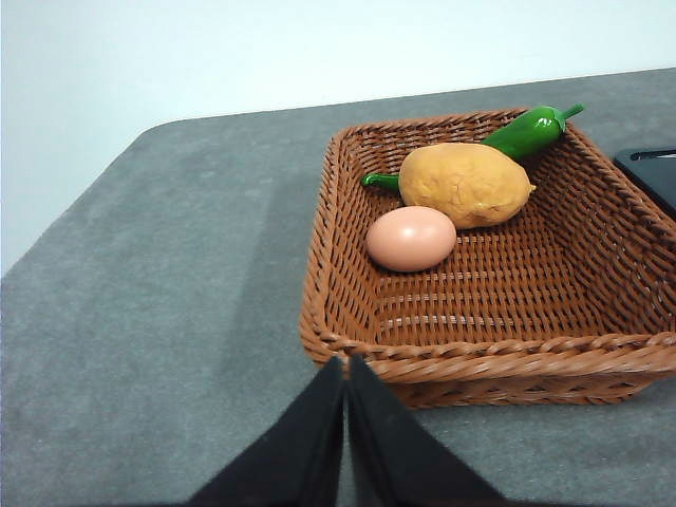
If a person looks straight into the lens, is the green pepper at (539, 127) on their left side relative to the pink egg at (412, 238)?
Yes.
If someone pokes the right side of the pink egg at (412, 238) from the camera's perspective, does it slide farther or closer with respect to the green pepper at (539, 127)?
Farther.
